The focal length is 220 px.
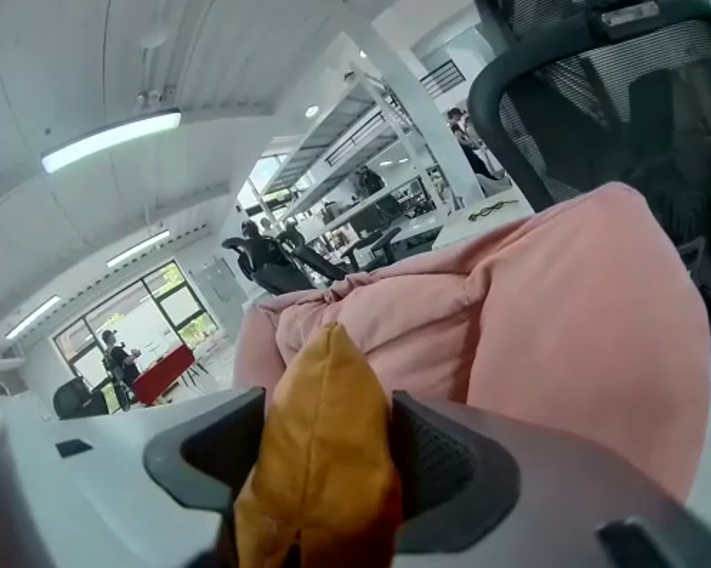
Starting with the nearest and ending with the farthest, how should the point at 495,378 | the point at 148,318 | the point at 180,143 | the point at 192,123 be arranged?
the point at 495,378 < the point at 192,123 < the point at 180,143 < the point at 148,318

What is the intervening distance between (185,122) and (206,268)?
143.43 inches

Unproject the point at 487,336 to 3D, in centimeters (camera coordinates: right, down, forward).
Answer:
(9.8, 3.8, 14.6)

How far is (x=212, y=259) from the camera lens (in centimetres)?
450.7

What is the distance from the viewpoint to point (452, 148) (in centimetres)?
170.0

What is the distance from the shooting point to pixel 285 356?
15.07 inches

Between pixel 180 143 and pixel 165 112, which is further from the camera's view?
pixel 180 143

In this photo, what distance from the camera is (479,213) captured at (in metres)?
0.981

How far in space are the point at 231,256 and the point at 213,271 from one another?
579 mm

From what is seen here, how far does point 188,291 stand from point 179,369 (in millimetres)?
3046

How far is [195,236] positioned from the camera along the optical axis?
167.83 inches

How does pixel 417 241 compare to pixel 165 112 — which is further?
pixel 417 241

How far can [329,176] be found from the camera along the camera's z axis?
6.505 ft

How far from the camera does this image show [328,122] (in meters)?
1.724

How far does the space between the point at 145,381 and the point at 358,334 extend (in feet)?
10.290

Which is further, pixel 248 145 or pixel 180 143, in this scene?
pixel 248 145

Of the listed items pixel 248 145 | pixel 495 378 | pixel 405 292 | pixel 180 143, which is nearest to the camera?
pixel 495 378

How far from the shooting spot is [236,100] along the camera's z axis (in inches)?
72.17

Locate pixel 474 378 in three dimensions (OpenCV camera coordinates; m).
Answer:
(0.093, 0.072, 0.150)

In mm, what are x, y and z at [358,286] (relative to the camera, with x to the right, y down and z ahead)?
(4, 4, 275)

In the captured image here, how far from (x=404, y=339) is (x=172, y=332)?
5.823m

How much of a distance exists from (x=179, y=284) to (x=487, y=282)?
19.171 ft

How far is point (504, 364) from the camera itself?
4.93 inches
